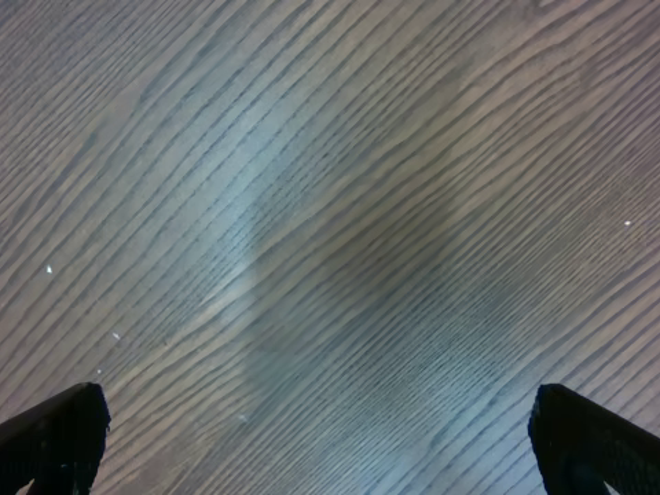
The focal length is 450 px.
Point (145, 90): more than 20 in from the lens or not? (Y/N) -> N
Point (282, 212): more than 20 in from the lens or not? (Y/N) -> N
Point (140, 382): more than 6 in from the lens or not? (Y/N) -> Y
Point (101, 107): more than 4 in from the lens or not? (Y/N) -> Y
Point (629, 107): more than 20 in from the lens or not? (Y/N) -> N
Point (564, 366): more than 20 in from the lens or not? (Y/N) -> N
